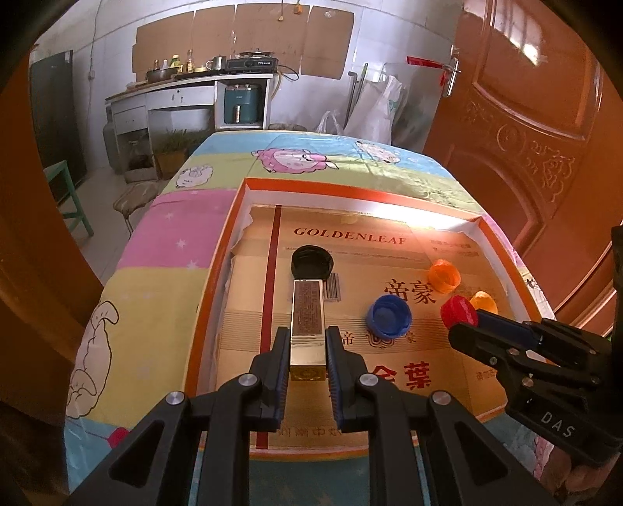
Q1. Estimate depth: the spot at pixel [253, 295].
Options: 45.7 cm | 16.3 cm | 76.5 cm | 27.3 cm
A1. 16.3 cm

Q2. So how far is the spot at pixel [417, 428] from the spot at pixel [351, 413]?
A2. 2.6 cm

Q3. What depth would a depth sensor at the camera report for the spot at pixel [351, 413]?
Options: 6.8 cm | 3.4 cm
A3. 6.8 cm

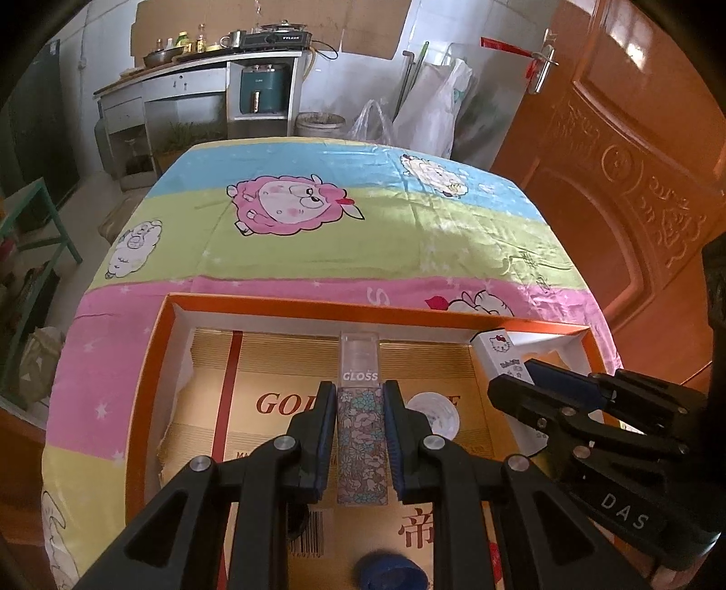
Q4. Estimate depth: the spot at pixel [439, 381].
Options: 15.9 cm | 3.7 cm | 7.7 cm | 32.7 cm
A4. 15.9 cm

Q5. So how far is the spot at pixel [540, 218] from the spot at pixel [536, 418]?
Options: 17.0 cm | 37.0 cm
A5. 37.0 cm

Q6. What depth would a depth sensor at the camera report for the spot at pixel [540, 218]?
Options: 34.3 cm | 75.3 cm
A6. 34.3 cm

